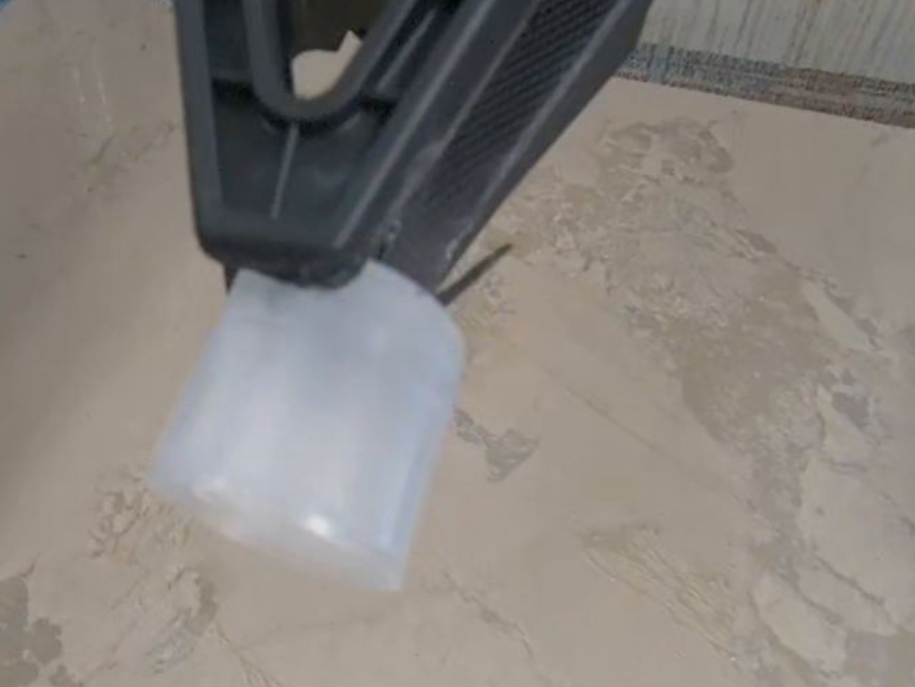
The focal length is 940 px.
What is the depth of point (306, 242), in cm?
8.6
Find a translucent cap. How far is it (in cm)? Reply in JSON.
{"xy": [301, 424], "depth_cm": 8.5}
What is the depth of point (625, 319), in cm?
49.5
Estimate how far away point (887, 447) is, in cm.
43.7
